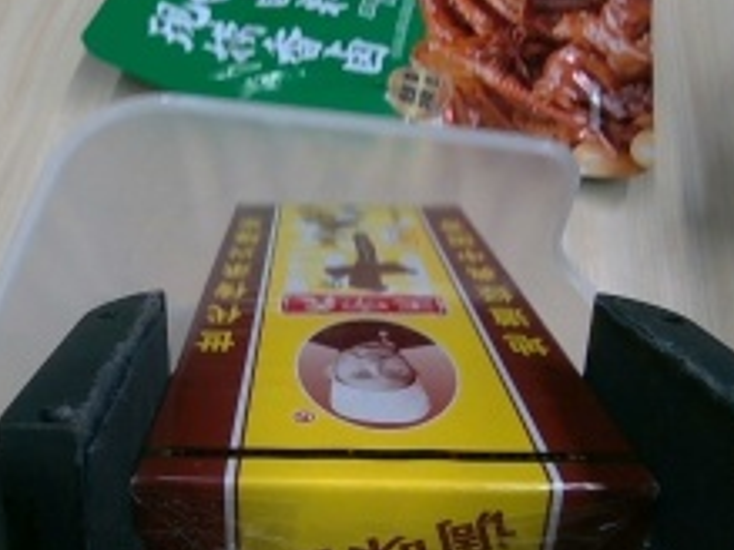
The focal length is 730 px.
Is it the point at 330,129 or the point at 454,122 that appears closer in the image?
the point at 330,129

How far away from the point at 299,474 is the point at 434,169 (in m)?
0.121

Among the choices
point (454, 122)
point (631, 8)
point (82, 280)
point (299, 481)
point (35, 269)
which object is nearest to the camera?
point (299, 481)

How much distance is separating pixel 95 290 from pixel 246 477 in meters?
0.133

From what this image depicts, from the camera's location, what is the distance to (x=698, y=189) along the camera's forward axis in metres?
0.293

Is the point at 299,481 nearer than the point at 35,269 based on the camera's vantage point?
Yes

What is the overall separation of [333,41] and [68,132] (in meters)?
0.113

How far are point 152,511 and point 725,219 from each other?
27.3 cm

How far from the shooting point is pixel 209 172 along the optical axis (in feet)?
0.602

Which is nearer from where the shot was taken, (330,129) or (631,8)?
(330,129)

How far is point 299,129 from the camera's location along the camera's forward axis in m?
0.174

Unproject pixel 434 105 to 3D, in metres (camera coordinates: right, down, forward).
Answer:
(0.025, -0.065, 0.286)

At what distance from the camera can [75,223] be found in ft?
0.562

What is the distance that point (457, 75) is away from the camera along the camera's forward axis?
295 mm

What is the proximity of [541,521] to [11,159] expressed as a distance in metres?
0.266

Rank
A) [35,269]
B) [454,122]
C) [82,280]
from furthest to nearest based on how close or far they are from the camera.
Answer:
[454,122]
[82,280]
[35,269]

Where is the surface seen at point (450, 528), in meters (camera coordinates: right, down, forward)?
(0.008, 0.025, 0.070)

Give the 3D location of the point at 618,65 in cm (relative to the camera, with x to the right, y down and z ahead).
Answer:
(10.2, -8.6, 30.8)

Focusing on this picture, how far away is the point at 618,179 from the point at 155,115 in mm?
192

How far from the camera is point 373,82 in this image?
0.945ft

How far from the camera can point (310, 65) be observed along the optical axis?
291 mm

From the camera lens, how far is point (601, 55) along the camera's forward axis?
309mm

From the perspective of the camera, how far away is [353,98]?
0.284 meters
